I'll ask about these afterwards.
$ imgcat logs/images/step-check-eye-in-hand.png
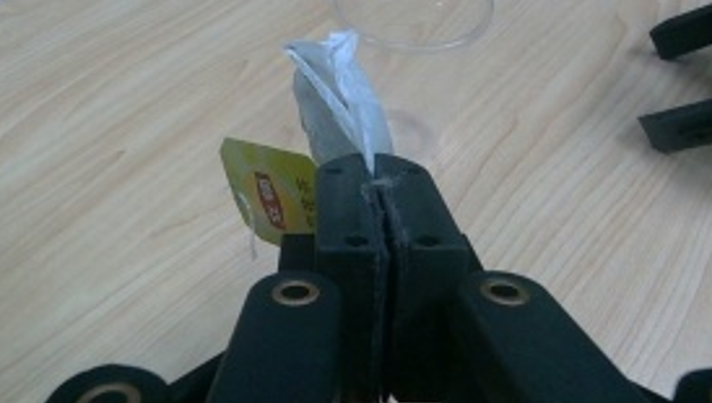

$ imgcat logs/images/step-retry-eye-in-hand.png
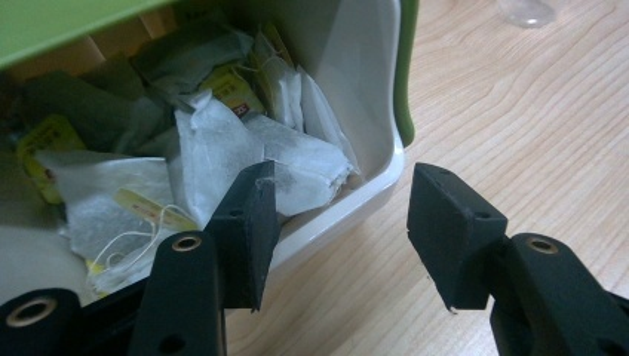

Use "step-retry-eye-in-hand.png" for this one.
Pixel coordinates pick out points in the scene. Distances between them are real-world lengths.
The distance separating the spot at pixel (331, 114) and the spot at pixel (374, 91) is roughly 0.031 meters.
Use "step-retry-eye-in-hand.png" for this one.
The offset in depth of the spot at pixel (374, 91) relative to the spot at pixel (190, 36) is -0.042 meters.
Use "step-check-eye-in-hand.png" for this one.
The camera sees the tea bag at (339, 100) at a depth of 0.126 meters.
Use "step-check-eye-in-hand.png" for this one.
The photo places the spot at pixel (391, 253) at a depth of 0.085 meters.
